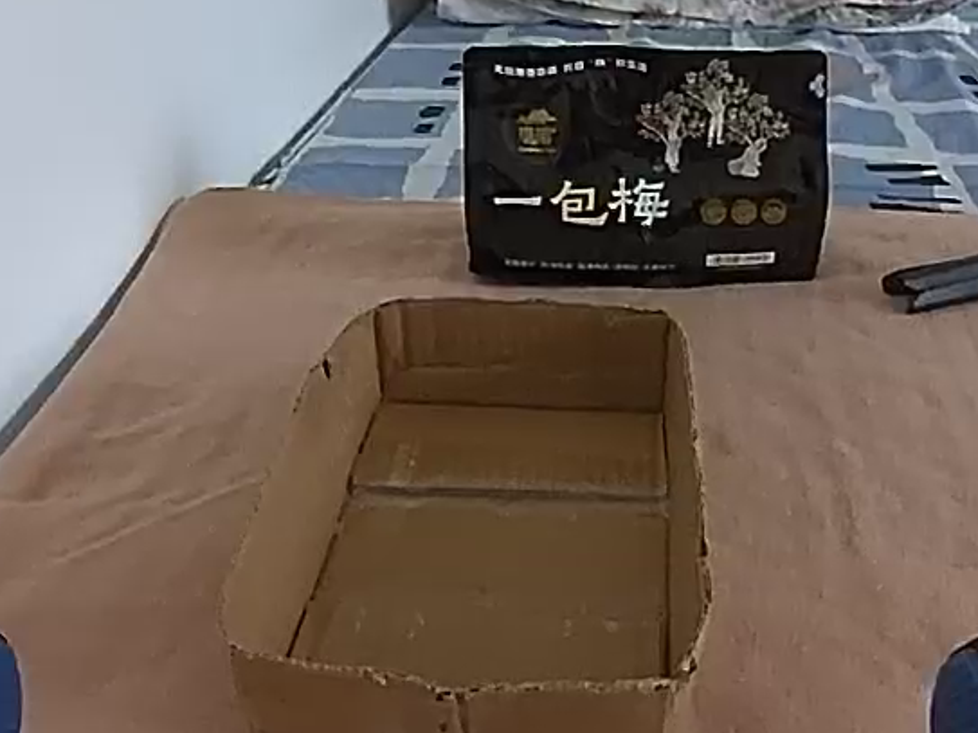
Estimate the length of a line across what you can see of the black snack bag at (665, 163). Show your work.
True size ≈ 23.6 cm
Endpoints: (460, 163), (827, 163)
Apparent size = 827 - 460 = 367 px
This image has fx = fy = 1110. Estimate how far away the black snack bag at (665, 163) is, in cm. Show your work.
Distance = focal length * true size / apparent size = 1110 * 23.6 / 367 = 71.4 cm
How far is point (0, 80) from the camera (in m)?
0.59
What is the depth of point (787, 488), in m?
0.52
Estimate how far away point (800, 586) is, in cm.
46.3
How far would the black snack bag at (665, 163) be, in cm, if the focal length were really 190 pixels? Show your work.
Distance = focal length * true size / apparent size = 190 * 23.6 / 367 = 12.2 cm
